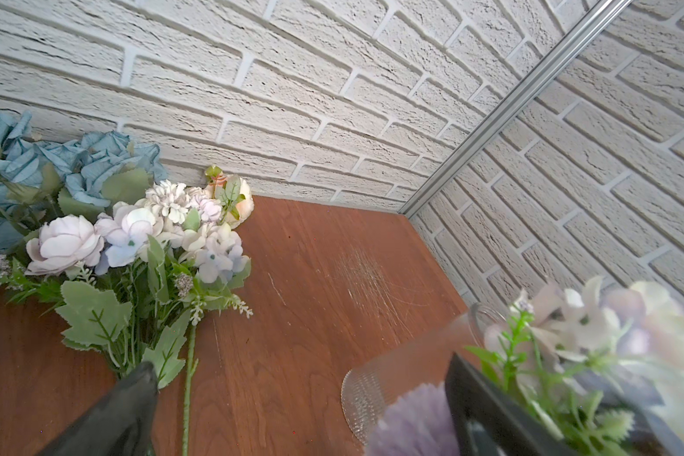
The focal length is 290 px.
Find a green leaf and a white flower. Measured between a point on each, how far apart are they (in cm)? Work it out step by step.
Green leaf: pixel (94, 313), depth ≈ 22.6 cm
White flower: pixel (67, 242), depth ≈ 21.6 cm
Gap across the image ≈ 5.4 cm
Depth gap = 22.6 - 21.6 = 1.0 cm
Straight-line distance = sqrt(gap across the image^2 + depth gap^2) = sqrt(5.4^2 + 1.0^2) = 5.5 cm
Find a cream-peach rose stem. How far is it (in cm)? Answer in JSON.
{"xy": [189, 364], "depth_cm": 29.4}
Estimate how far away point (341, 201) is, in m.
0.728
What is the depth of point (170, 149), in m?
0.454
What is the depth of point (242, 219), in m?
0.466
